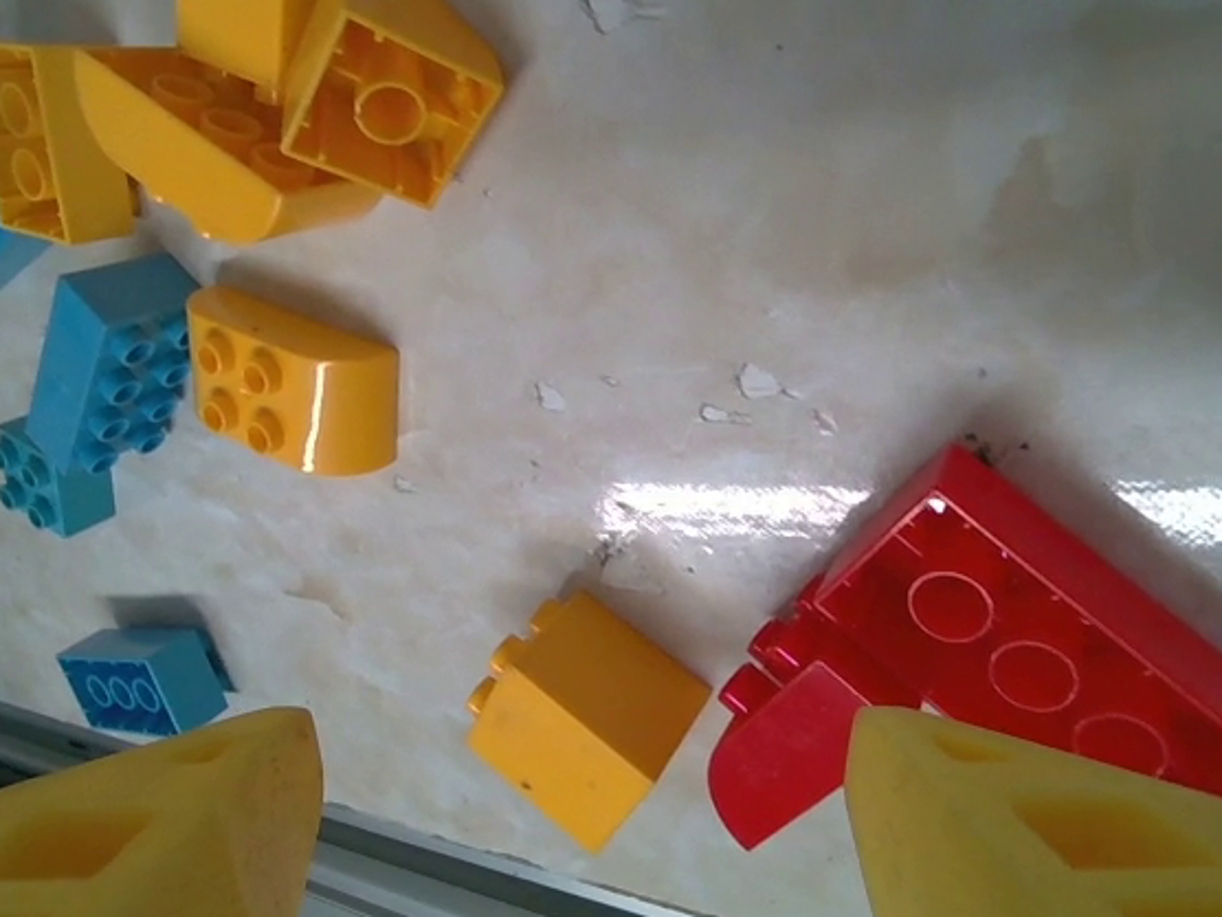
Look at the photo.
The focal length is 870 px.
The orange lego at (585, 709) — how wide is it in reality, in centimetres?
about 4.2 centimetres

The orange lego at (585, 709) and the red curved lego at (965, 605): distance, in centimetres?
about 7.9 centimetres

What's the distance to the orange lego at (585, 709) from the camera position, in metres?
about 0.178 metres

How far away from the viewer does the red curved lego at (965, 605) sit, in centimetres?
about 13.7 centimetres

